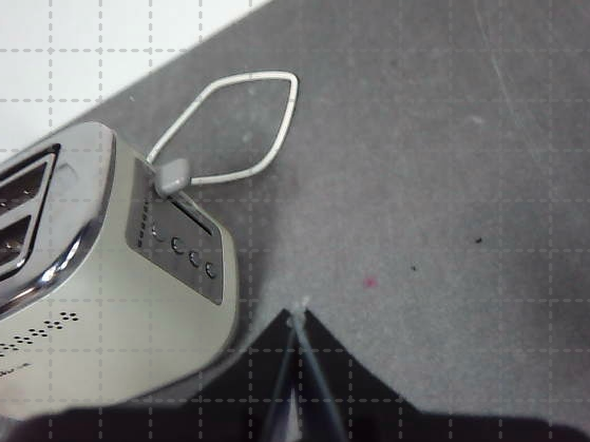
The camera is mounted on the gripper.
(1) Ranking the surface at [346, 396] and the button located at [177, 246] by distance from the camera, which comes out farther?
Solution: The button located at [177, 246].
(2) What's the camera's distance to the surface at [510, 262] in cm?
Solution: 33.6cm.
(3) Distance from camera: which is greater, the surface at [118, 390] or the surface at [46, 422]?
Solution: The surface at [118, 390].
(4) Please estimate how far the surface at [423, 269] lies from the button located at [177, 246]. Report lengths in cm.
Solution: 18.7cm.
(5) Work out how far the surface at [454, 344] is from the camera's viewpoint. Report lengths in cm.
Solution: 32.6cm.
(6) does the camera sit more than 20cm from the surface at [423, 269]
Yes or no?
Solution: Yes.
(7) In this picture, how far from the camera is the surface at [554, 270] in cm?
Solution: 32.0cm.
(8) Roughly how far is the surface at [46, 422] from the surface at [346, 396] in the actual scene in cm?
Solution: 4.8cm.
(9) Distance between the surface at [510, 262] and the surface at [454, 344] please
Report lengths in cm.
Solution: 7.2cm.
